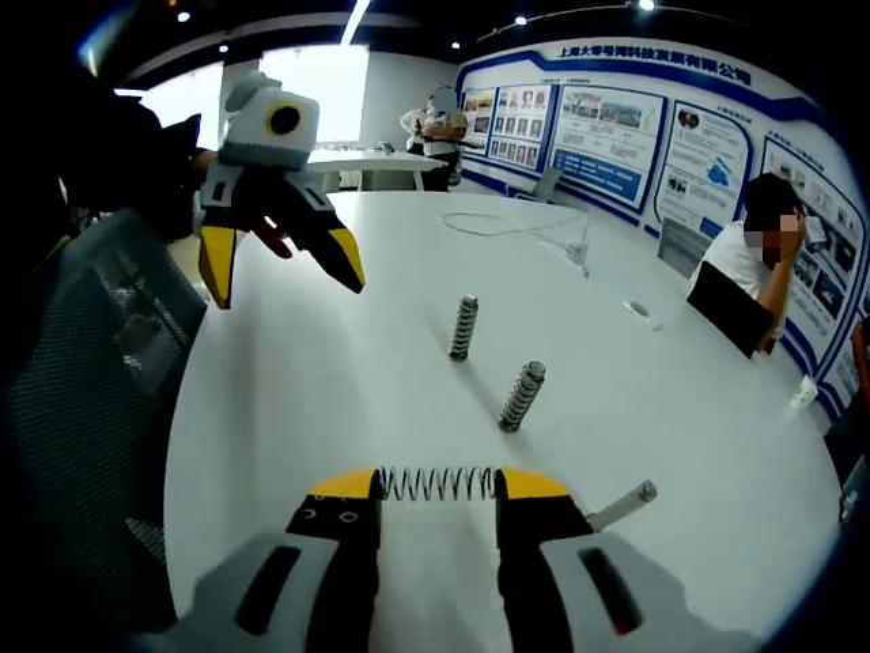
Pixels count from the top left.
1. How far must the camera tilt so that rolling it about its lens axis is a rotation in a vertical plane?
37 degrees
